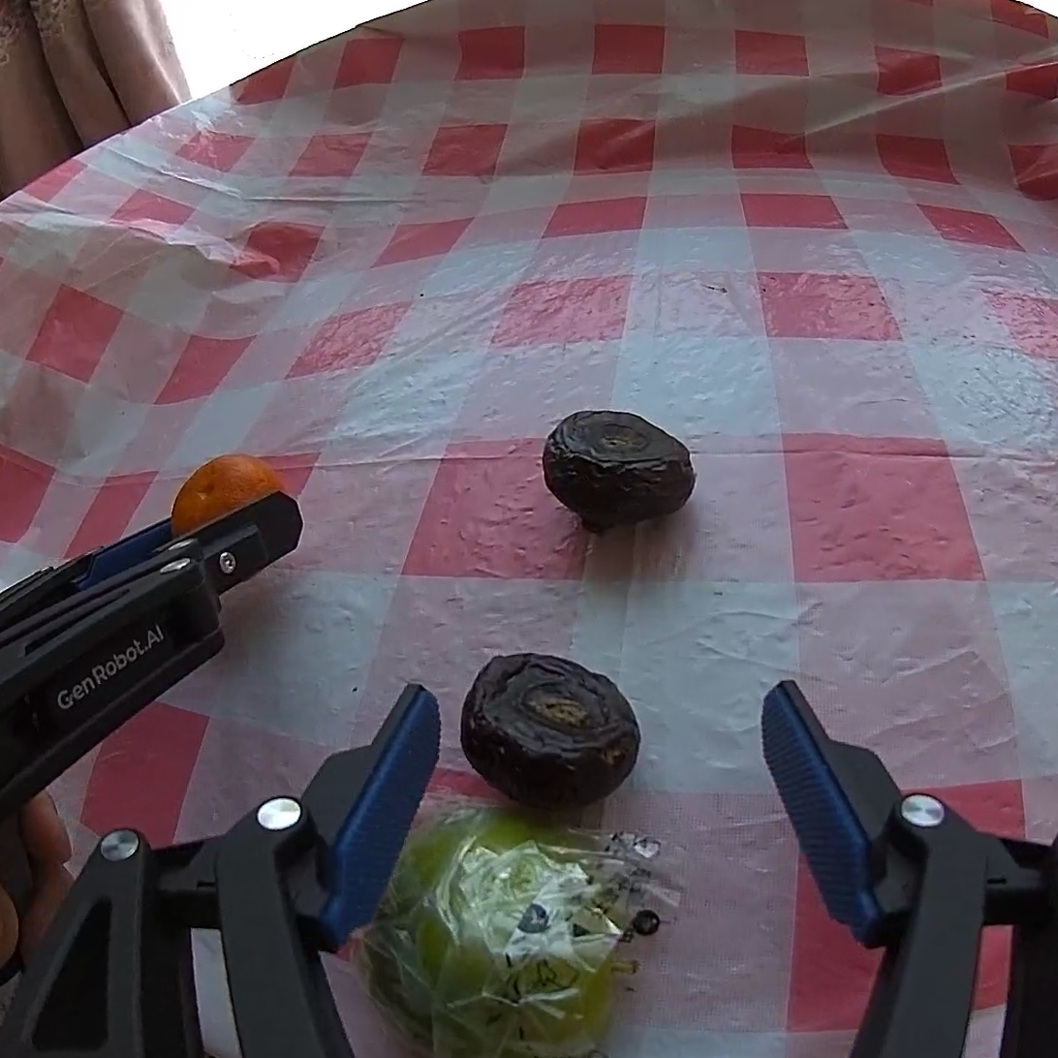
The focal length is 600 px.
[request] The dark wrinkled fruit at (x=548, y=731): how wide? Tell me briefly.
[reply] Around 3.6 centimeters, I'd say.
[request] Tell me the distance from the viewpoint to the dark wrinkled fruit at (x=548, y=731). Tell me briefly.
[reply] Roughly 11.0 centimeters from the viewpoint.
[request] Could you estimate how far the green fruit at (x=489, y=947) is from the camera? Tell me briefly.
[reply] 7.9 centimeters from the camera.
